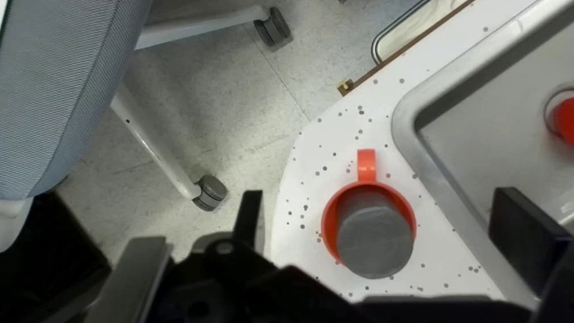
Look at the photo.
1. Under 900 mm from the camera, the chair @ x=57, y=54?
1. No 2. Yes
2.
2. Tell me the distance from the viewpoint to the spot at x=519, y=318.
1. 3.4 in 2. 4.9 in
1.
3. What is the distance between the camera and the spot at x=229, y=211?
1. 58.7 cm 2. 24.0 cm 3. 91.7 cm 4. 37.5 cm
3.
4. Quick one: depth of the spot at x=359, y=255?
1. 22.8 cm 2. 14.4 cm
1.
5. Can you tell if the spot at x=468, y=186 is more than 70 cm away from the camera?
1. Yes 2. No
2.
